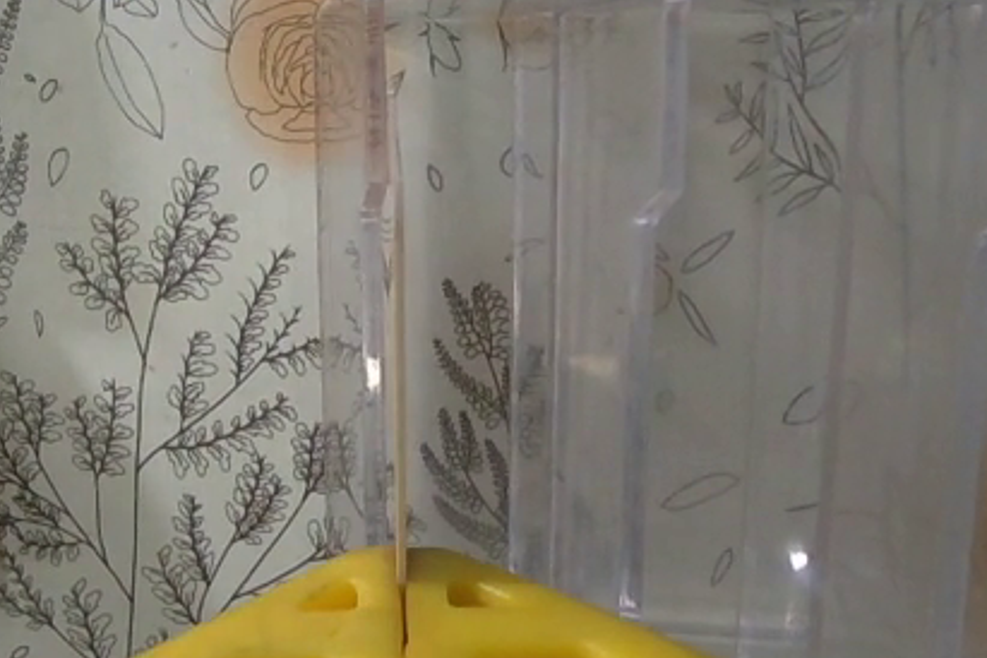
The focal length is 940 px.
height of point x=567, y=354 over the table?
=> about 0 centimeters
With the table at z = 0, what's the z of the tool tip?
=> about 7 centimeters
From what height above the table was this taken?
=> about 15 centimeters
